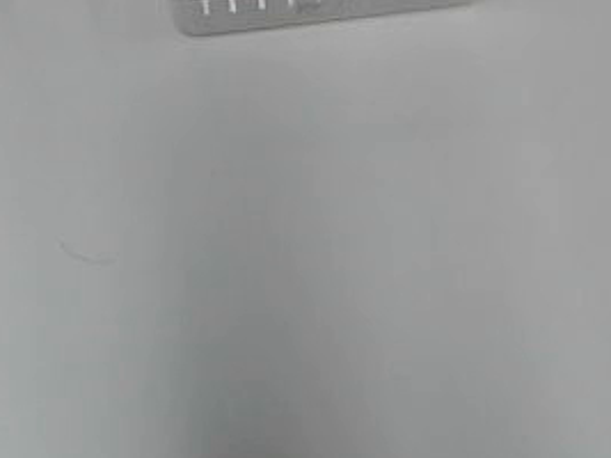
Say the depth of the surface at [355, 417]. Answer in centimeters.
In camera coordinates, the surface at [355, 417] has a depth of 39.6 cm.

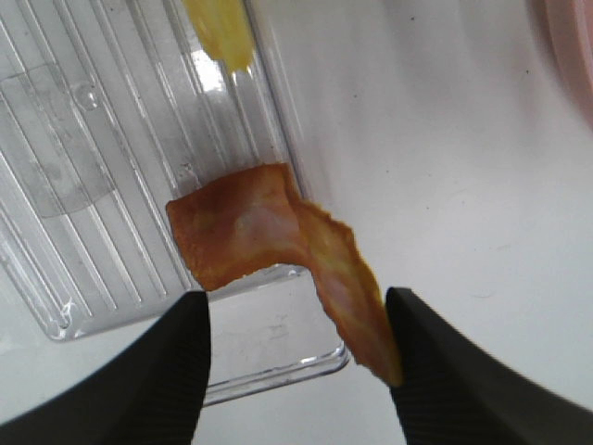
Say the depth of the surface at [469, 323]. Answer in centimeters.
In camera coordinates, the surface at [469, 323] has a depth of 20.9 cm.

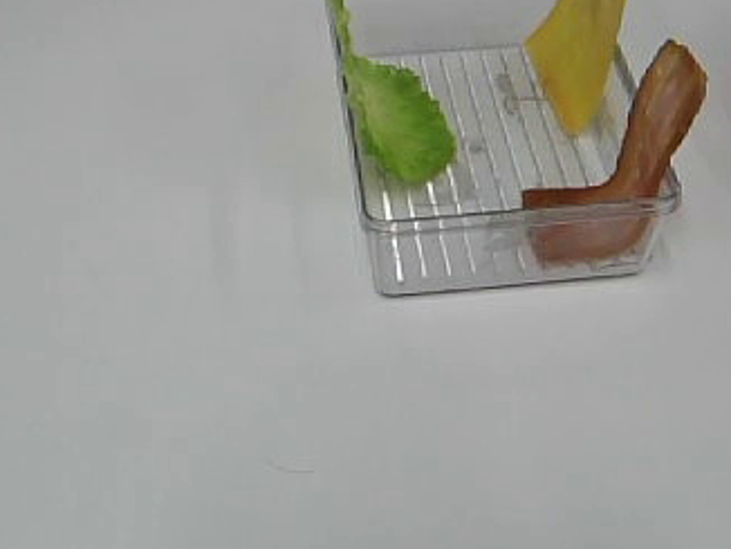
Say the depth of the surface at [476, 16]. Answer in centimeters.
In camera coordinates, the surface at [476, 16] has a depth of 59.1 cm.

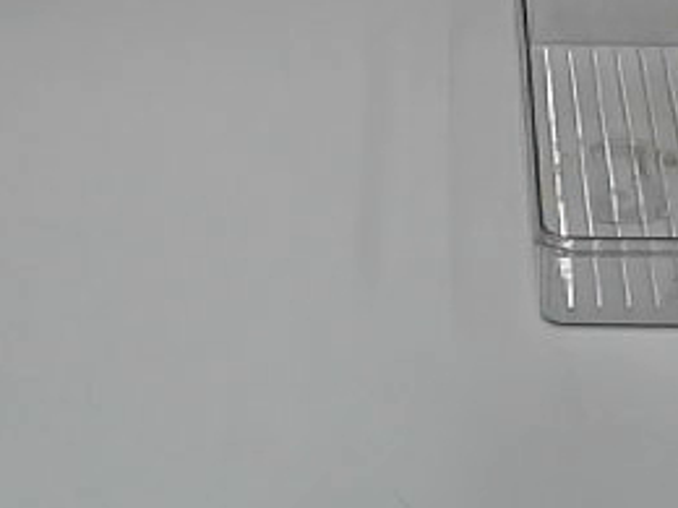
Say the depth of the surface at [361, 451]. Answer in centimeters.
In camera coordinates, the surface at [361, 451] has a depth of 43.5 cm.

